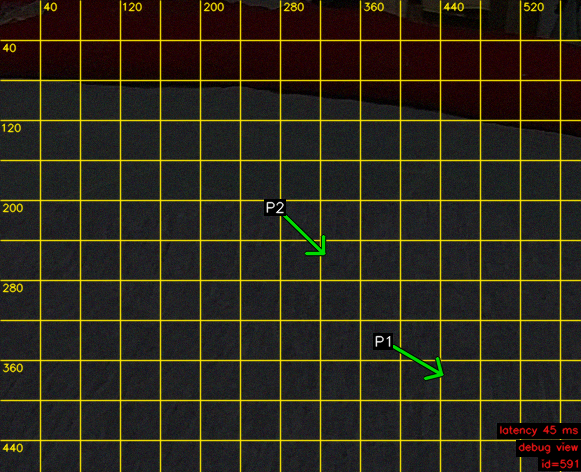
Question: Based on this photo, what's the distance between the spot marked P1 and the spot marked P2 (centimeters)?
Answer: 8.1 centimetres

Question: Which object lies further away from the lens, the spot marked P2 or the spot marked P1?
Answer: the spot marked P2

